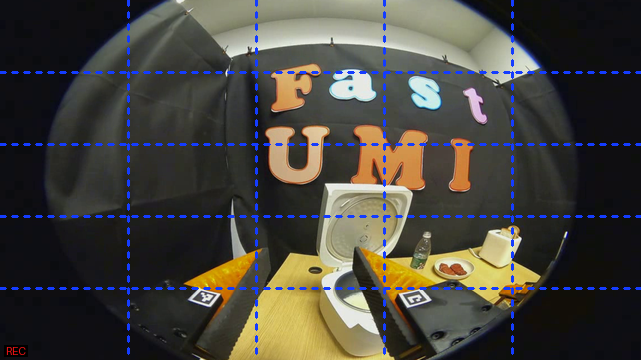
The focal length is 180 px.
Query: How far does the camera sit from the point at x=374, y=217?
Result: I'd say 16.1 inches.
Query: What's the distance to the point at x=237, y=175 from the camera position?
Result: Approximately 36.3 inches.
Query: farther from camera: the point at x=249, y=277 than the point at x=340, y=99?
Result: no
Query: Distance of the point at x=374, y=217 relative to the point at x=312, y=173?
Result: My estimate is 19.3 inches.
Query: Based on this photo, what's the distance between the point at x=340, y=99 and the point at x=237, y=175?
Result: About 28.3 inches apart.
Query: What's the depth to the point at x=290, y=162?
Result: 34.1 inches from the camera.
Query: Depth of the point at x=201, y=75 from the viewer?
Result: The point at x=201, y=75 sits about 23.1 inches away.
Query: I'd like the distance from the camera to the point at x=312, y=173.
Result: The point at x=312, y=173 sits about 33.4 inches away.
